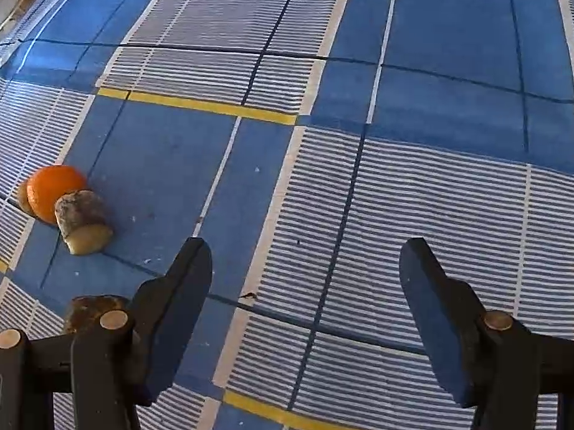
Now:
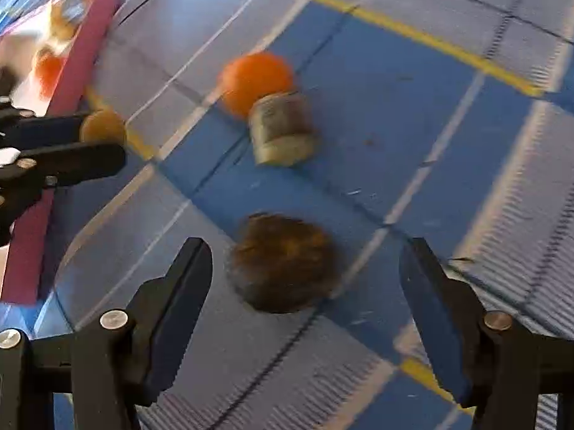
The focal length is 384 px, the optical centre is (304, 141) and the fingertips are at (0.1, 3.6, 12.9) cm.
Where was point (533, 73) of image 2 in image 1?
[290, 102]
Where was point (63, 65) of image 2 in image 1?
out of view
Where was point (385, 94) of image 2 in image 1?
[160, 166]
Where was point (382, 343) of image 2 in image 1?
[201, 383]
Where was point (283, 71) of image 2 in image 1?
[73, 171]
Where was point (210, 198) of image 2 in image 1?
[50, 292]
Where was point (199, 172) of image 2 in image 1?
[39, 272]
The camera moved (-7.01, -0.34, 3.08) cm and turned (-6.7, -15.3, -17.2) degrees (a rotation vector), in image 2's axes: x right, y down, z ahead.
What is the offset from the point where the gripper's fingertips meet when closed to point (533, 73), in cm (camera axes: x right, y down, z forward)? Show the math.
Same point in image 1: (290, 102)
Lens distortion: too large to triangulate
Depth ≈ 19.2 cm
Right of the camera ≈ 13.3 cm
Down from the camera ≈ -3.9 cm
Offset = (right, down, depth) - fingertips = (13.3, -3.9, 19.2) - (0.1, 3.6, 12.9) = (13.2, -7.5, 6.3) cm
Would closing now pinch that exact spot? no
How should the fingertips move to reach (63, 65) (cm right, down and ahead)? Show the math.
Same point in image 1: out of view, so can't triangulate
Depth ≈ 24.9 cm
Right of the camera ≈ -18.6 cm
Down from the camera ≈ -5.8 cm
Offset = (right, down, depth) - fingertips = (-18.6, -5.8, 24.9) - (0.1, 3.6, 12.9) = (-18.7, -9.4, 12.0) cm
Would closing now pinch that exact spot? no
